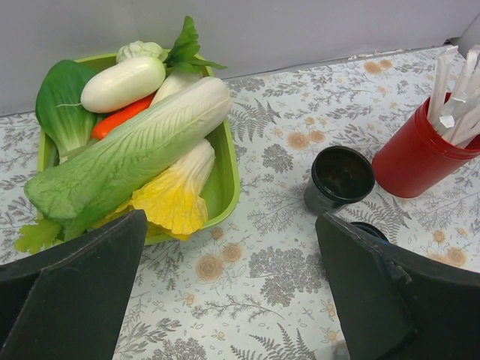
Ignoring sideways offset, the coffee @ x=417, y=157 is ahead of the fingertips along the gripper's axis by 0.230 m.
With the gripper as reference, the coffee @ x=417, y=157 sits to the right.
